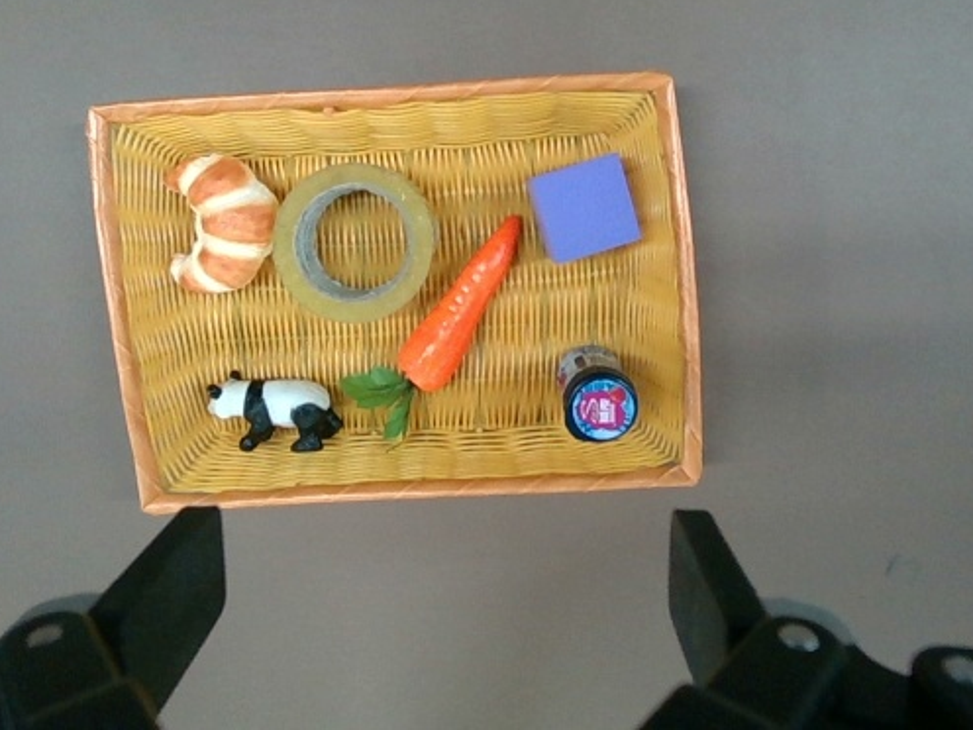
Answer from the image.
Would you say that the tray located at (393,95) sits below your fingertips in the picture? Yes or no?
no
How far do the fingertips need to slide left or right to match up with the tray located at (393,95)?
left 2.3 in
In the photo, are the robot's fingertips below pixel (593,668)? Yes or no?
no
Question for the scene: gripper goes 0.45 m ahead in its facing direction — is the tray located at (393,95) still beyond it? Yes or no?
no
